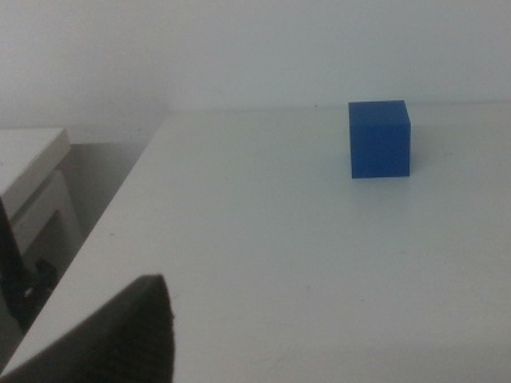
Left or right of the claw is the blue cube? Reply in plain English.
Answer: The side of the gripper that the blue cube is on is the right.
Quick check: fingertips to the blue cube, along the approach axis, how far? Reply in plain English.
Answer: Moving straight along its axis, the tool tip reaches the level of the blue cube after 0.370 m.
